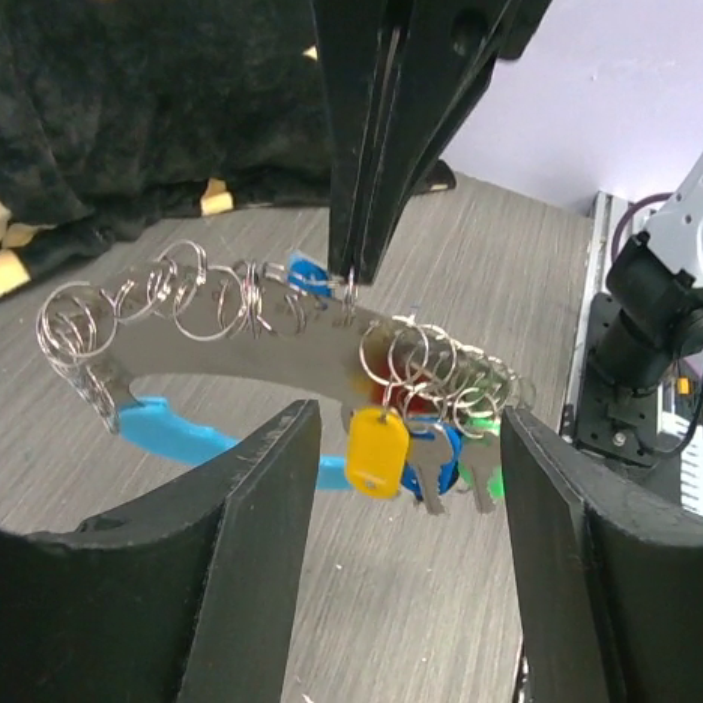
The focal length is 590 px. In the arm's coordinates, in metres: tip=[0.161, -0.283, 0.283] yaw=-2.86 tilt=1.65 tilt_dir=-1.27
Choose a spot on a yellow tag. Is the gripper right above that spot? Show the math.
Yellow tag: pixel (377, 449)
Going straight down, the gripper lands at: (334, 690)
Offset right in the image ~ -0.001 m
Offset up in the image ~ 0.028 m
Image right, in the arm's axes = (cos(yaw), sin(yaw)) = (cos(-2.86), sin(-2.86)) = (-0.961, -0.278)
Image up, in the arm's axes = (-sin(yaw), cos(yaw)) = (0.278, -0.961)
Move = offset right * image right + offset up * image up = -0.001 * (-0.961, -0.278) + 0.028 * (0.278, -0.961) = (0.009, -0.027) m
Target = tip + move = (0.161, -0.283) + (0.009, -0.027) = (0.170, -0.310) m
Distance to move = sqrt(0.009**2 + (-0.027)**2) = 0.028 m
Lined up (within 0.02 m)? 0.028 >= 0.02, so no
